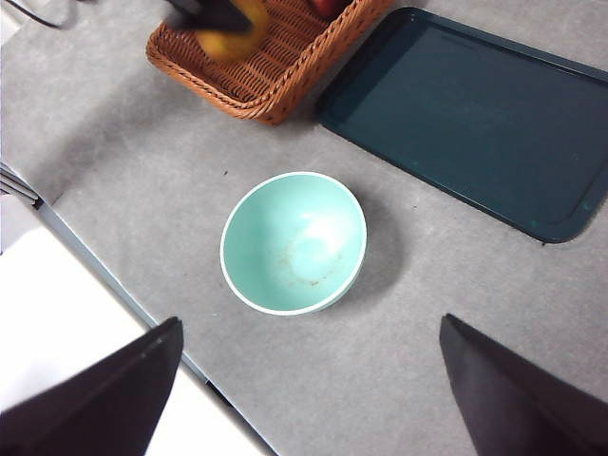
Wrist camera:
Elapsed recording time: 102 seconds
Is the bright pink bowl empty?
Yes, but it is pale mint green.
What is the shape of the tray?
The tray is rectangular with rounded corners.
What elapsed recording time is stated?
The stated elapsed recording time is 102 seconds.
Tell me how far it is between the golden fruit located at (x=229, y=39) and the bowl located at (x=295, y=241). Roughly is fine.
22 centimetres
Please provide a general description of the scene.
A pale mint-green bowl rests on a grey surface, with a dark tray to its upper right. A brown wicker basket at the top holds a yellowish-orange object and a red one, with a blurred dark shape in front of it. Dark, out-of-focus gripper fingers appear at the lower edge, and a white surface is visible at the lower left.
